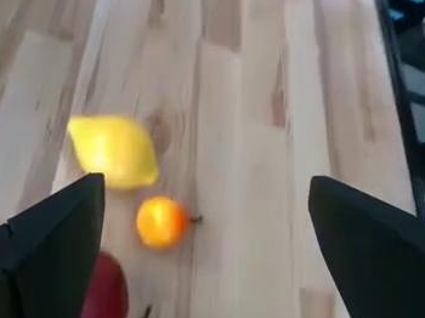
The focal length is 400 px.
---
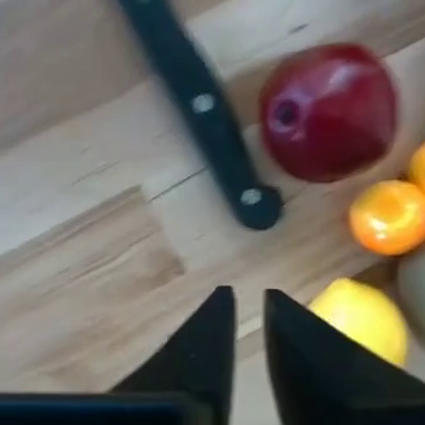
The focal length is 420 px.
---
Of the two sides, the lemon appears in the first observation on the left.
